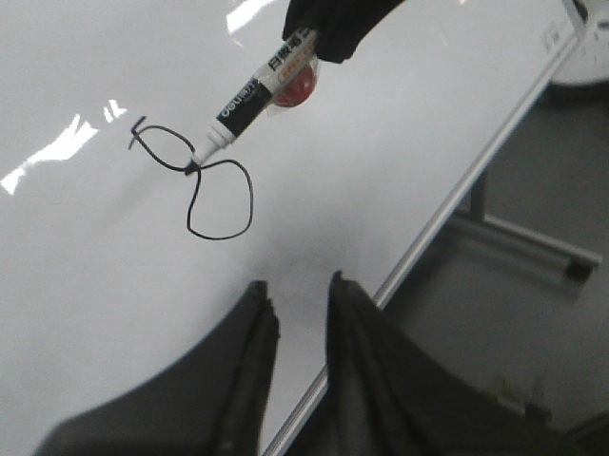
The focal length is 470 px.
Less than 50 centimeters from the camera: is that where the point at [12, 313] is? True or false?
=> True.
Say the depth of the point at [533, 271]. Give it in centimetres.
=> 125.3 centimeters.
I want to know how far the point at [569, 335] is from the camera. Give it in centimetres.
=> 112.0 centimeters.
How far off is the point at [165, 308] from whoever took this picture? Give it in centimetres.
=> 36.1 centimeters.
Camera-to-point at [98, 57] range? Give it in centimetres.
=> 34.2 centimeters.
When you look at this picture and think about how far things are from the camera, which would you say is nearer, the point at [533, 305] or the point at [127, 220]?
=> The point at [127, 220].
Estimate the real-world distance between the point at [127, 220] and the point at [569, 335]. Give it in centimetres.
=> 112.2 centimeters.
